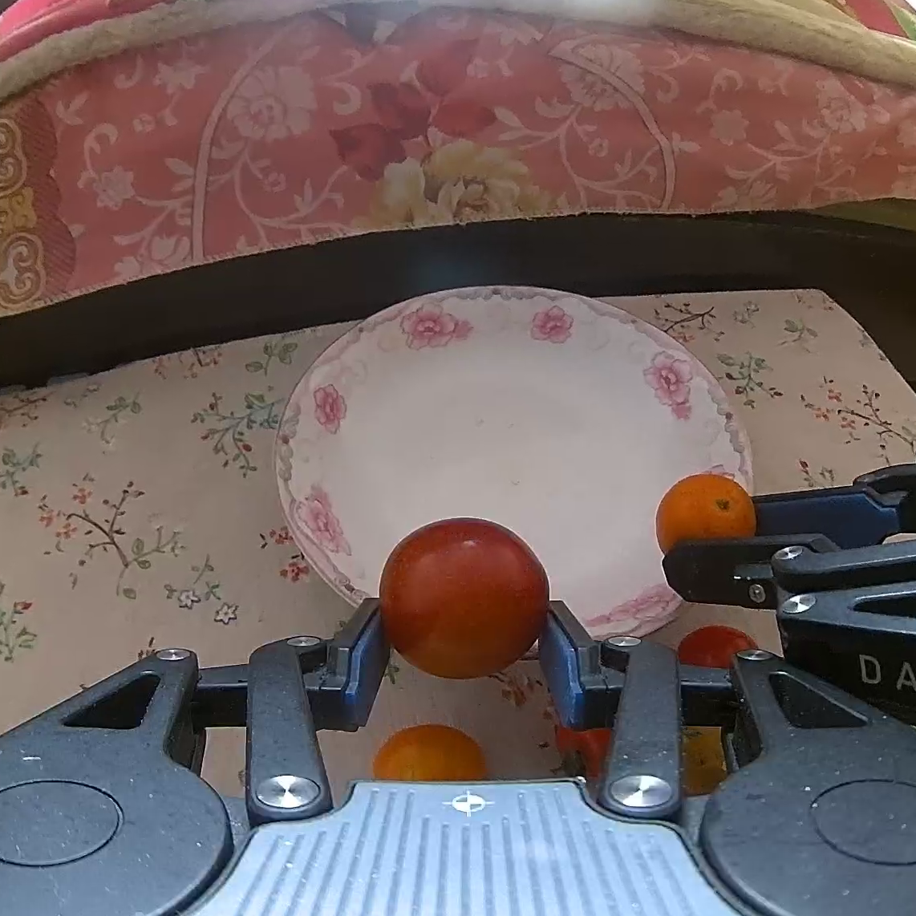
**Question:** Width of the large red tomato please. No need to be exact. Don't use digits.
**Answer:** Four centimetres

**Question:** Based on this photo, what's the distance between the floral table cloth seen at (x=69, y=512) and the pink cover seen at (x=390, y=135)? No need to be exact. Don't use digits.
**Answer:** Twenty-three centimetres

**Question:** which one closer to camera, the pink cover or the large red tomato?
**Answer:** The large red tomato

